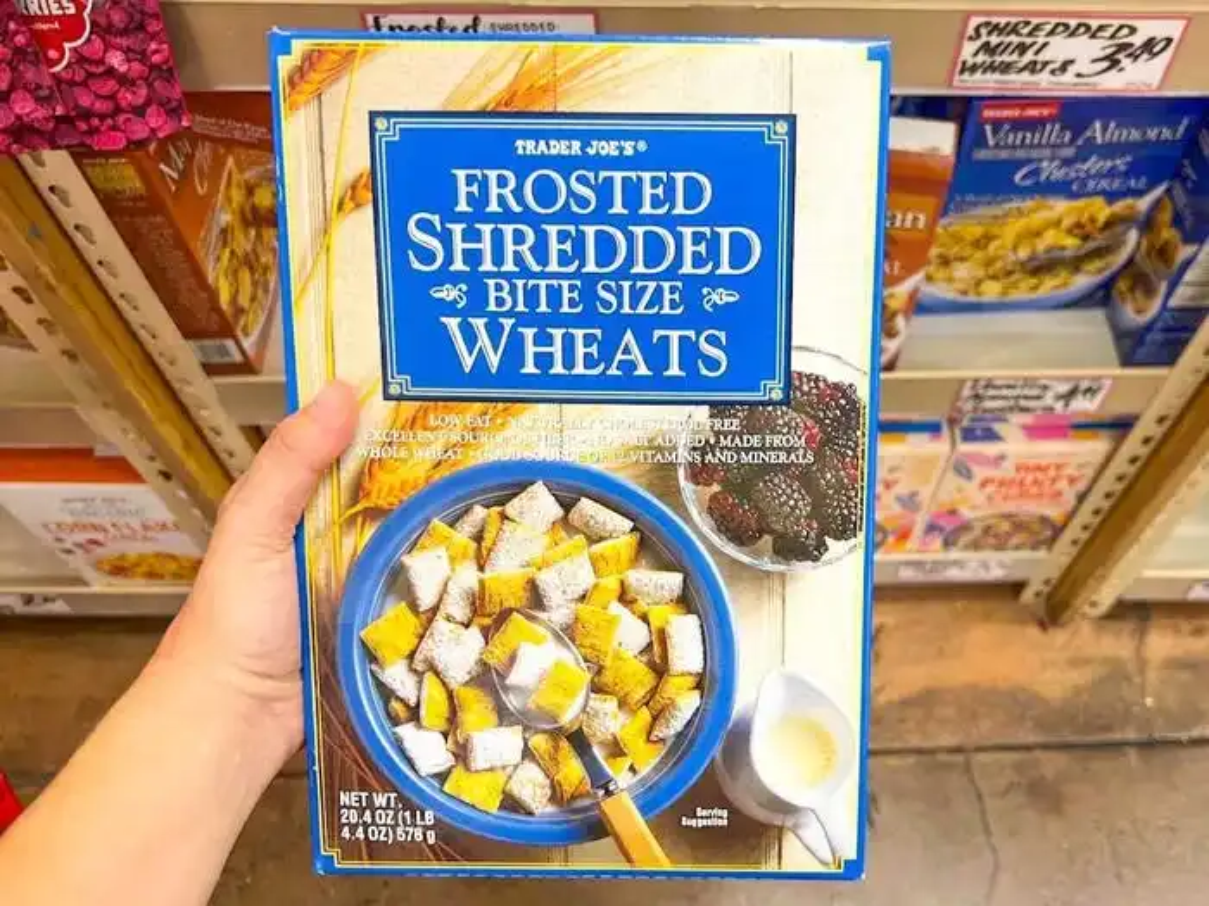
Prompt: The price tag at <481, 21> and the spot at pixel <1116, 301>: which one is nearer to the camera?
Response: price tag at <481, 21>

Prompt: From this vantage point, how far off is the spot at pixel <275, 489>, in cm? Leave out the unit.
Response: 133

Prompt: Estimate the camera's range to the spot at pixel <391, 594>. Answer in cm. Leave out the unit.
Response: 137

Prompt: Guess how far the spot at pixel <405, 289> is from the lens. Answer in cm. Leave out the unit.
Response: 127

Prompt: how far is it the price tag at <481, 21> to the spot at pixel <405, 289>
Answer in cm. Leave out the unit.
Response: 19

